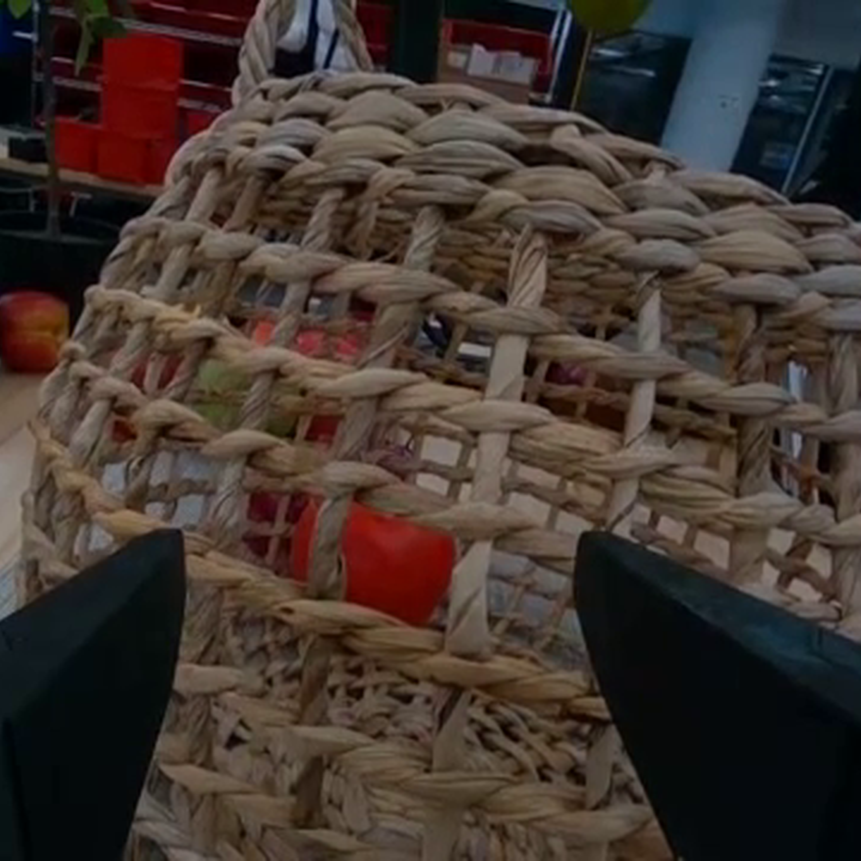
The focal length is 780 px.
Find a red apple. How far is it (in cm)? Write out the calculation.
Position in the image: (27, 312)
Opposite edges: (32, 292), (32, 371)
Size in the image = 371 - 292 = 79 px
Real size ~ 6.4 cm
Depth = focal length * real size / size in the image = 780 * 6.4 / 79 = 63.2 cm
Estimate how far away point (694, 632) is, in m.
0.079
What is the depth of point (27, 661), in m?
0.067
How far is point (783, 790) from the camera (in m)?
0.067
